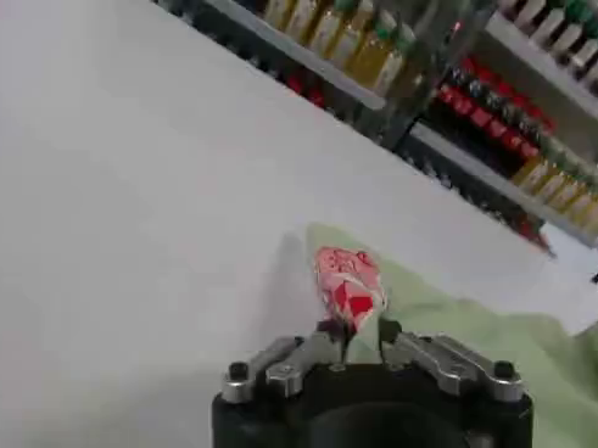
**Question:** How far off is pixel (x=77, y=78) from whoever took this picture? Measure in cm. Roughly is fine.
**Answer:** 29 centimeters.

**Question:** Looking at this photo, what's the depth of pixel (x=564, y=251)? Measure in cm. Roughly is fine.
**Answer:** 193 centimeters.

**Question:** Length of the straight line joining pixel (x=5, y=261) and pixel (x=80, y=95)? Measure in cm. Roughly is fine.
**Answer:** 15 centimeters.

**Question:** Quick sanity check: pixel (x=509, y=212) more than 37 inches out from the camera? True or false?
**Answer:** True.

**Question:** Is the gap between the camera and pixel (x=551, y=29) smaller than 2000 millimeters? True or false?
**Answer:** True.

